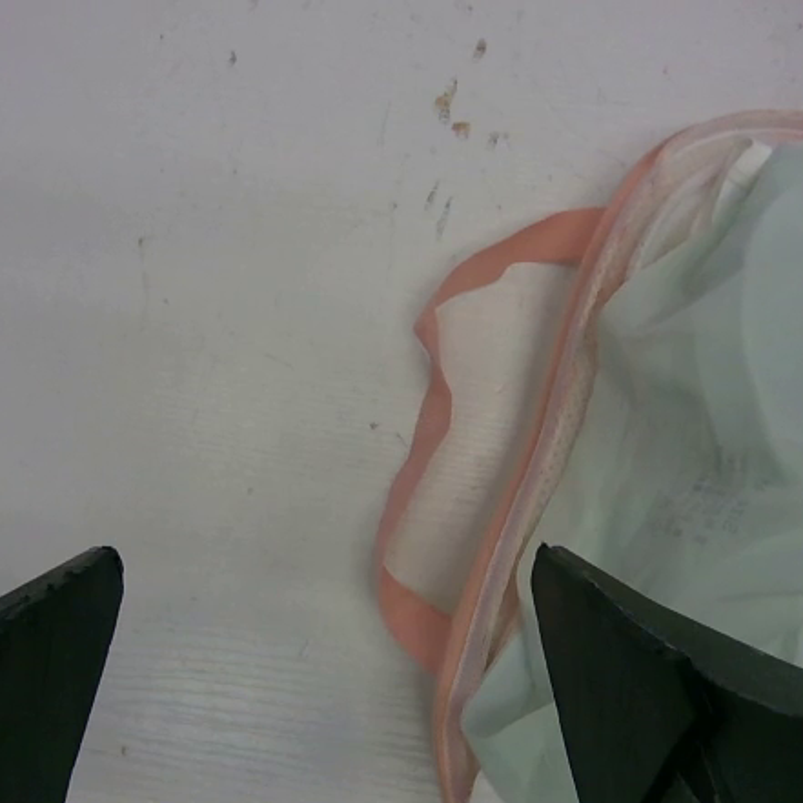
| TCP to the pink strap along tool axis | 17.2 centimetres |
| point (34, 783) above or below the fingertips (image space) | below |
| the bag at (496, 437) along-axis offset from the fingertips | 10.9 centimetres |
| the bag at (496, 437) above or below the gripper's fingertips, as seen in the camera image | above |
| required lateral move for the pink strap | right |
